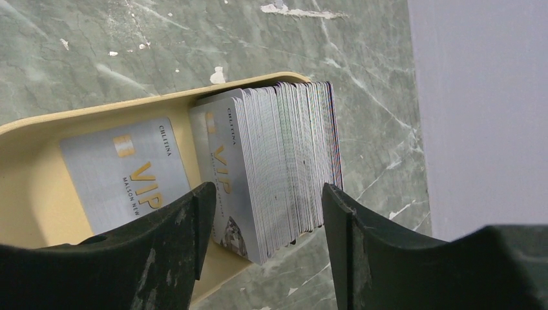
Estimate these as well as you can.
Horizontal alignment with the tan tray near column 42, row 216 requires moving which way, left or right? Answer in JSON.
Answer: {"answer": "left"}
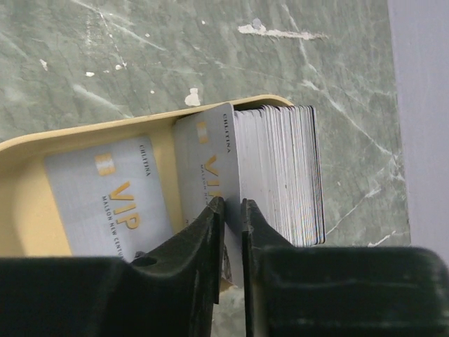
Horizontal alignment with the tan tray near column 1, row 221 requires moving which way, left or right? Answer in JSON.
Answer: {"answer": "left"}
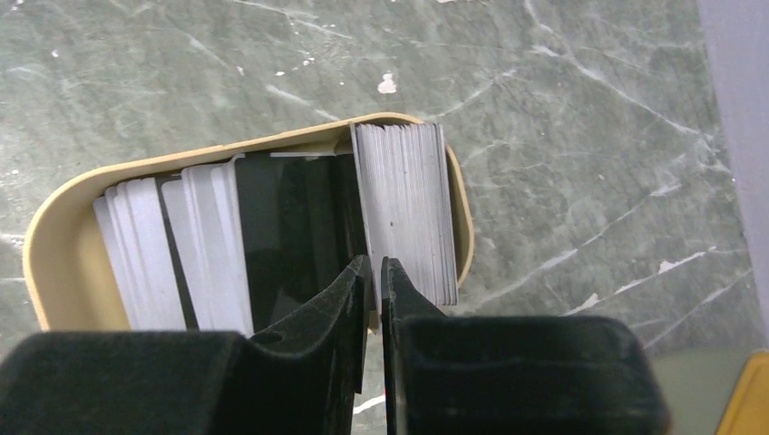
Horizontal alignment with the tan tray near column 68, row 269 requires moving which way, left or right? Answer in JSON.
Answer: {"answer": "left"}
